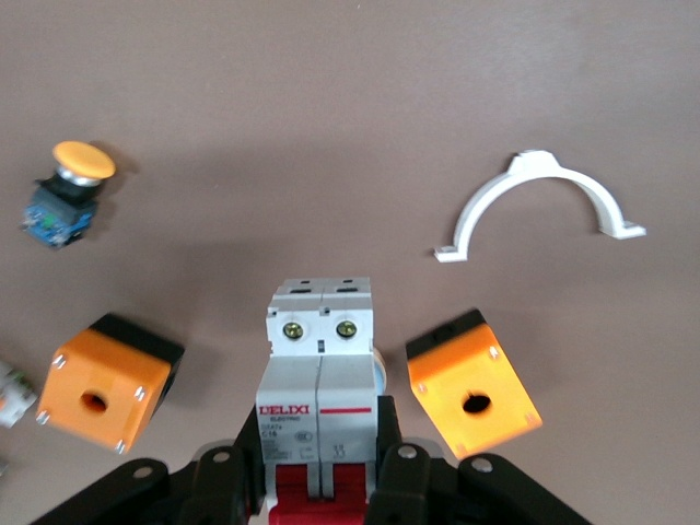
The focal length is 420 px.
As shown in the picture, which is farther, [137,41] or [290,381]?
[137,41]

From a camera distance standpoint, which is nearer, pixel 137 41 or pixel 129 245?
pixel 137 41

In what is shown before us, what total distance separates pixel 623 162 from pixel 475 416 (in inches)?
8.66

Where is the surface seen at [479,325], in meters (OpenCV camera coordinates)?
(0.100, 0.048, 0.332)

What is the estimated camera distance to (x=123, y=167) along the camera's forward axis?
0.332 m

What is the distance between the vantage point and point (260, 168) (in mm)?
327

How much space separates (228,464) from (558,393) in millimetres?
354

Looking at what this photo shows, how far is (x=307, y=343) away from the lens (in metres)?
0.145

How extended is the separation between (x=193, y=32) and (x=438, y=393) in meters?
0.314

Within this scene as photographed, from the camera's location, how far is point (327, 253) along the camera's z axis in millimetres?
347

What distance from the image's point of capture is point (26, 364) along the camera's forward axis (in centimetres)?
40.0

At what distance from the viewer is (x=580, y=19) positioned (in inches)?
11.13

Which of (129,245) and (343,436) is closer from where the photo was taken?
(343,436)

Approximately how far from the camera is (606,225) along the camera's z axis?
31.9cm

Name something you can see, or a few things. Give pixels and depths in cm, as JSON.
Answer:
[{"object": "white curved clamp", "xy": [535, 165], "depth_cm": 30.3}, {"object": "breaker", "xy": [321, 397], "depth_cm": 12.6}, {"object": "orange-capped push button", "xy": [68, 189], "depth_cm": 31.2}]

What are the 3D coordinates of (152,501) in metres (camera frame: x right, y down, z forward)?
(-0.049, 0.058, 0.103)

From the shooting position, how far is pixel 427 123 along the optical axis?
31.0 centimetres

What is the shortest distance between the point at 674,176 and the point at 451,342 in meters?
0.208
